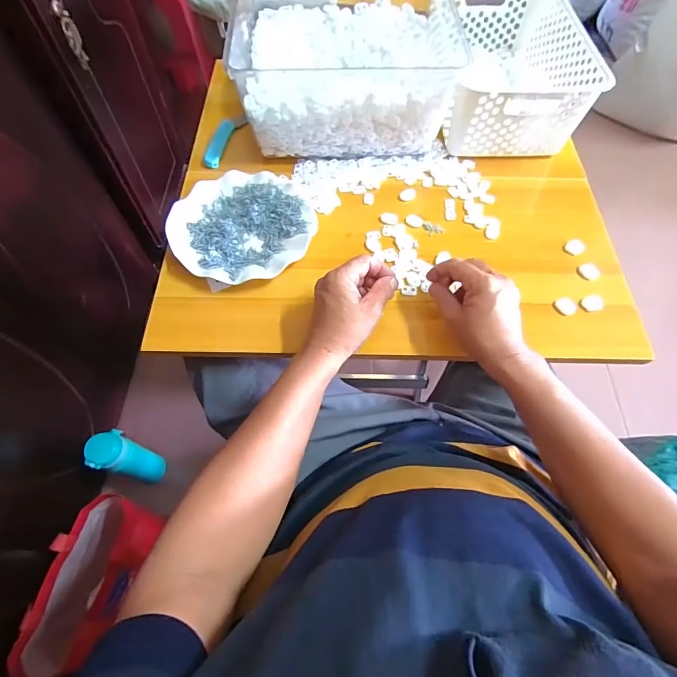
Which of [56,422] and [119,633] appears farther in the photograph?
[56,422]

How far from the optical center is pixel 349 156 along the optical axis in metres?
0.599

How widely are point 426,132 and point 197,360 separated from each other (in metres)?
0.440

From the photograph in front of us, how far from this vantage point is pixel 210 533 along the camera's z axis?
0.997 feet

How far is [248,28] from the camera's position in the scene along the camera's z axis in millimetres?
601

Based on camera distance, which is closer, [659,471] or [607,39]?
[659,471]

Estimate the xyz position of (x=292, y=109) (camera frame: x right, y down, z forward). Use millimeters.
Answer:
(-60, -300, 526)

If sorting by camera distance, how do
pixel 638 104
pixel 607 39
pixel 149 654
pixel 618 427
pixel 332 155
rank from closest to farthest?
1. pixel 149 654
2. pixel 332 155
3. pixel 618 427
4. pixel 638 104
5. pixel 607 39

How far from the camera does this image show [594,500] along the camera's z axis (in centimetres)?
34.3

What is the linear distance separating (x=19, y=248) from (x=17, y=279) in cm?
4.9

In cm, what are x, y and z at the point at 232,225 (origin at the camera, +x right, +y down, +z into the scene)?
(-14.1, -15.0, 52.9)

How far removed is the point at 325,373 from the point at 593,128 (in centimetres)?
181.1

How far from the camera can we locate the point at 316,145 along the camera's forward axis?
57.9cm

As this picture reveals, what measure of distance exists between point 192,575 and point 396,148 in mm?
573

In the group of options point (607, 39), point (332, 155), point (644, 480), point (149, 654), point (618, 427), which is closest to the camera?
point (149, 654)

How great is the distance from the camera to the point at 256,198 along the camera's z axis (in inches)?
21.44

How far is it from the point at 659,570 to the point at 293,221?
1.657 ft

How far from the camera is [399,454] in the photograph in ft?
1.387

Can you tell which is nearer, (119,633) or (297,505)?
(119,633)

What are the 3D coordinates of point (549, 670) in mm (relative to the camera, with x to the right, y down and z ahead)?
(106, 166, 195)

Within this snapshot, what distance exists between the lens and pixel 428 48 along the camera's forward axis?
23.47 inches

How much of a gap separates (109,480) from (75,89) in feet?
2.465

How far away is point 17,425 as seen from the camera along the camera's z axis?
2.089 feet
